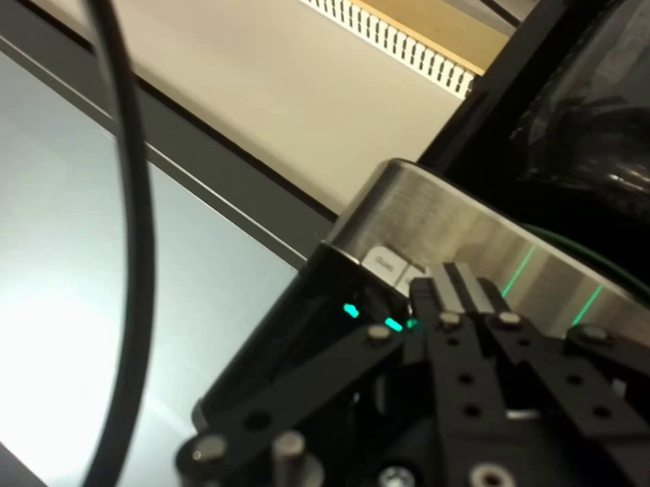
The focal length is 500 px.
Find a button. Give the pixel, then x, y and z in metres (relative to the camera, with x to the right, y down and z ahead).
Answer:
[384,265], at (0.022, 0.008, 0.184)

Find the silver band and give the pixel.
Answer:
(420,216)

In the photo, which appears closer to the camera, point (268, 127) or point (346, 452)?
point (346, 452)

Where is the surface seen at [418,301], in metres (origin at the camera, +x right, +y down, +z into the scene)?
(0.029, 0.018, 0.151)

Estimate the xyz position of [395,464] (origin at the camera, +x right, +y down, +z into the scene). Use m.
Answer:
(0.012, 0.038, 0.084)

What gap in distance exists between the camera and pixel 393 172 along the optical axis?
203 mm

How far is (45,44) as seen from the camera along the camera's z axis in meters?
0.648

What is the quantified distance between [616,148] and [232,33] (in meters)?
0.504

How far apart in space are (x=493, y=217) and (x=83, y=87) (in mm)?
591

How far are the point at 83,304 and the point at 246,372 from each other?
599 millimetres

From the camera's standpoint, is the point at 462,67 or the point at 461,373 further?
the point at 462,67

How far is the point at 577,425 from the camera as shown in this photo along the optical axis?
3.25 inches

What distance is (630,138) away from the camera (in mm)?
204

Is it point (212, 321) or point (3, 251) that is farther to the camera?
point (3, 251)

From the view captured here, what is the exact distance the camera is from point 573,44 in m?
0.252

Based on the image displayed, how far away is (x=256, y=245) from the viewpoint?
58.7 centimetres

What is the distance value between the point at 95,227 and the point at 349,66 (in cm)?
42.2

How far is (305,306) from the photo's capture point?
0.643ft

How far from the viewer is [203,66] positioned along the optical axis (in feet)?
1.970
